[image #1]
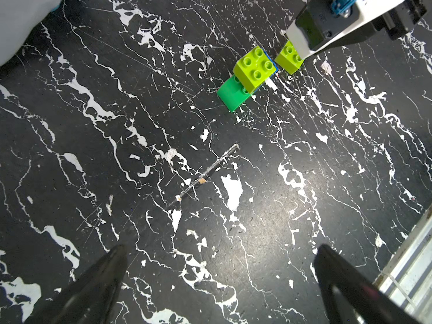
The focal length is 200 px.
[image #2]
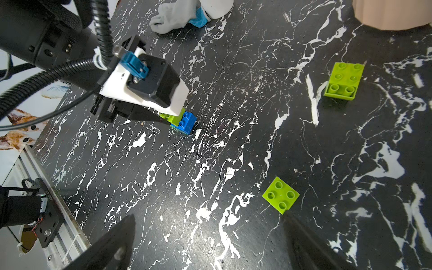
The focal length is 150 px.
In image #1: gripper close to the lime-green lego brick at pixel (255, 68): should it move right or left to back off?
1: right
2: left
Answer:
2
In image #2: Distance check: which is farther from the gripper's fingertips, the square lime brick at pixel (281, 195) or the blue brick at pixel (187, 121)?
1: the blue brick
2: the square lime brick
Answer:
1
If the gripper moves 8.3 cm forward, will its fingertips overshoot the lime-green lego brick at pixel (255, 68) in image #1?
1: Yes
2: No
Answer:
2
